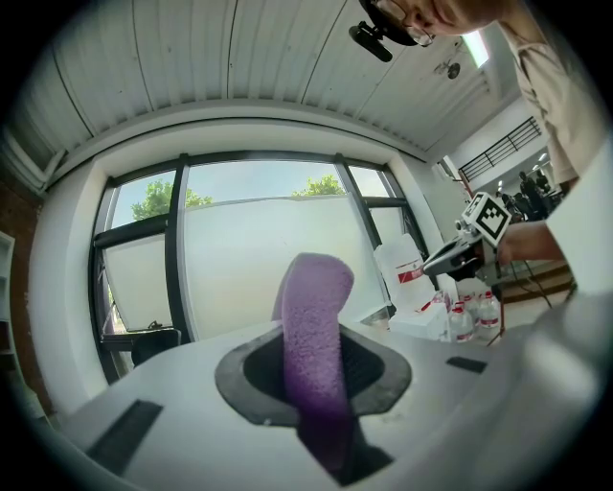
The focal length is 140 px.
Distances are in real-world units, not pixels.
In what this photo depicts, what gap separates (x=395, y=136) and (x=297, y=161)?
170.0cm

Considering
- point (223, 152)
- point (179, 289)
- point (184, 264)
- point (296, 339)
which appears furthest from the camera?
point (223, 152)

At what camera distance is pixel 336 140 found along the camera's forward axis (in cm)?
138.9

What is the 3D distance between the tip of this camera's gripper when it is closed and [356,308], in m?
1.25

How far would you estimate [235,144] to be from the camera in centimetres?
110.7

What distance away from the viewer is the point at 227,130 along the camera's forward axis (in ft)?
3.08

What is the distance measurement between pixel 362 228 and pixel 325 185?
24.02 inches

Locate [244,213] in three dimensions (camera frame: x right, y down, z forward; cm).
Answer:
(-51.2, -26.3, 109.6)

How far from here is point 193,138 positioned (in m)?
0.87

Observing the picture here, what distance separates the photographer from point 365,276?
4.258ft

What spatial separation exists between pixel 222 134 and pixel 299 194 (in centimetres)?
88.9

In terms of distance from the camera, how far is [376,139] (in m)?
1.58

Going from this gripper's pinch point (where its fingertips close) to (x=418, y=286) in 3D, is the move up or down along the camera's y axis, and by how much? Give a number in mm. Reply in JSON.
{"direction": "down", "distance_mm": 183}

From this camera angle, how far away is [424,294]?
0.70 m

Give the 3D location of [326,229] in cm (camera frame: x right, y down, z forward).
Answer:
(16.4, -14.8, 130.0)

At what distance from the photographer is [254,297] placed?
0.95 metres

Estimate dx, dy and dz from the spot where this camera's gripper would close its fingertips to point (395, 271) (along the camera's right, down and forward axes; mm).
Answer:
(509, 101, 667)

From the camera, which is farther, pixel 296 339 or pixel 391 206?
pixel 391 206

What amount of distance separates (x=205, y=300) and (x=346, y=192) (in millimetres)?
1666

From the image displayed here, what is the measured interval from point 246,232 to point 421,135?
3.18 metres

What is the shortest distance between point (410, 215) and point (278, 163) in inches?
72.48

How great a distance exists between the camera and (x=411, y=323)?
67.4 cm

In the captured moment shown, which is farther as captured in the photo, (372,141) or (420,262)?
(372,141)

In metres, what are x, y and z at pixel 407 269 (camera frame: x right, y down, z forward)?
(0.573, 0.139, 0.732)

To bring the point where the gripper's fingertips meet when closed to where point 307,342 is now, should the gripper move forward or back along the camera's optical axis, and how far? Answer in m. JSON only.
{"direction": "back", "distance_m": 0.045}

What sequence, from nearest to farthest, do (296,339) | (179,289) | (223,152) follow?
1. (296,339)
2. (179,289)
3. (223,152)
